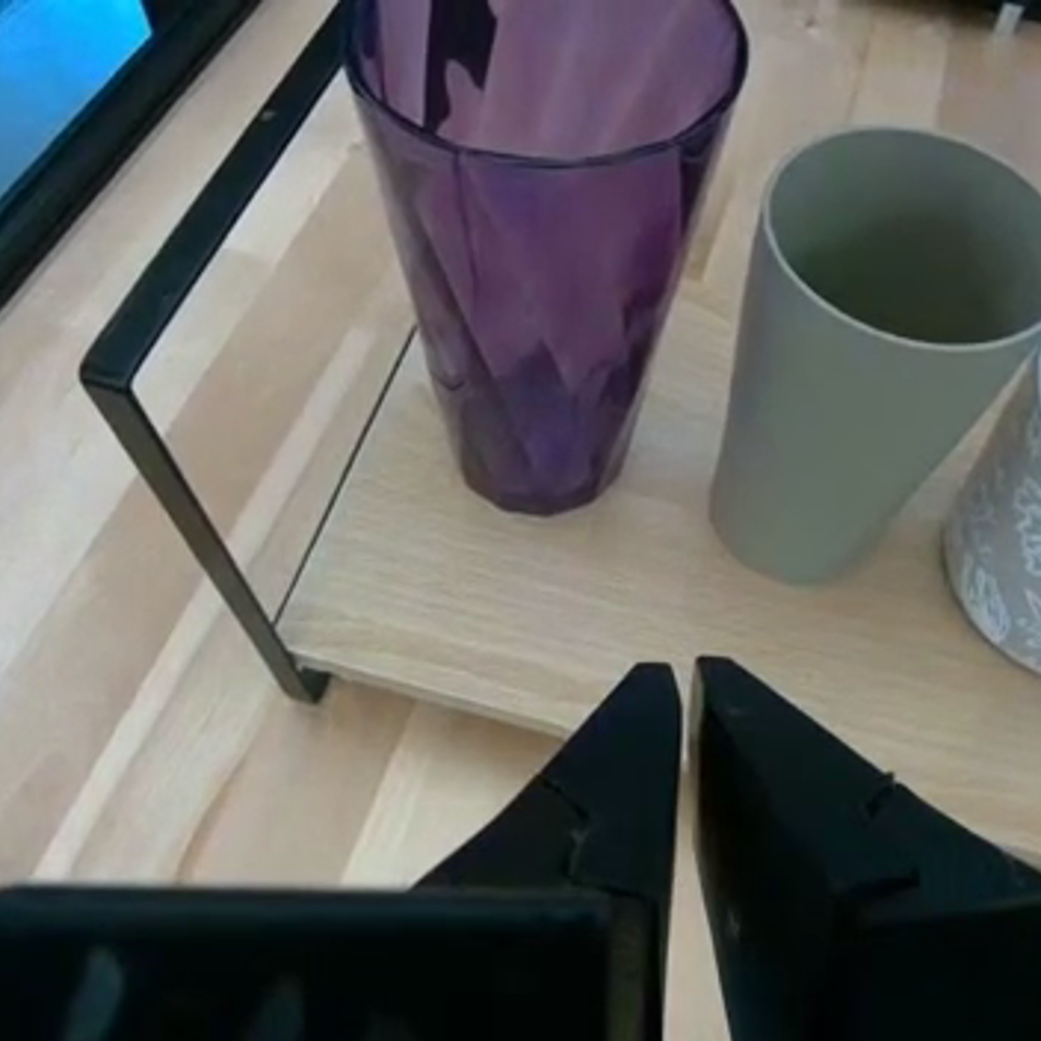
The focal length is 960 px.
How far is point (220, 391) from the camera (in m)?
0.40
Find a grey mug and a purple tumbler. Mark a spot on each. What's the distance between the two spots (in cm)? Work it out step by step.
Grey mug: at (906, 276), depth ≈ 26.5 cm
Purple tumbler: at (545, 104), depth ≈ 26.1 cm
Offset in the image plane ≈ 11.0 cm
Depth offset = 26.5 - 26.1 = 0.4 cm
Straight-line distance = √(offset in the image plane² + depth offset²) = √(11.0² + 0.4²) = 11.0 cm
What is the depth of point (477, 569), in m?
0.32
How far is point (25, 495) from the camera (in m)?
0.37
